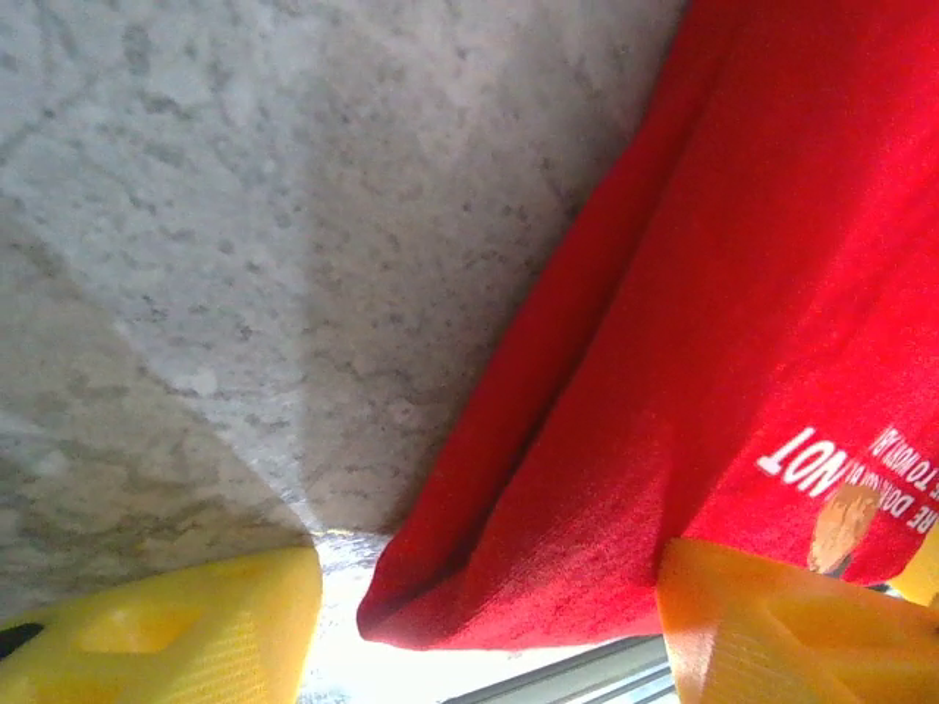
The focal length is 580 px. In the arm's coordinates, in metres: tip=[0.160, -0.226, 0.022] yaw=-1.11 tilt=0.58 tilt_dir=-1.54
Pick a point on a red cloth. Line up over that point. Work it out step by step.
Red cloth: pixel (704, 294)
Spot straight below the gripper: (484, 569)
Offset right in the image ≈ 0.032 m
Offset up in the image ≈ 0.044 m
Image right, in the arm's axes = (cos(yaw), sin(yaw)) = (cos(-1.11), sin(-1.11)) = (0.445, -0.896)
Image up, in the arm's axes = (-sin(yaw), cos(yaw)) = (0.896, 0.445)
Move = offset right × image right + offset up × image up = 0.032 × (0.445, -0.896) + 0.044 × (0.896, 0.445) = (0.054, -0.009) m
Goal = tip + move = (0.160, -0.226) + (0.054, -0.009) = (0.214, -0.235) m
Length of the move = √(0.054² + (-0.009)²) = 0.055 m
Lined up before the move (within 0.02 m)? 0.055 ≥ 0.02, so no
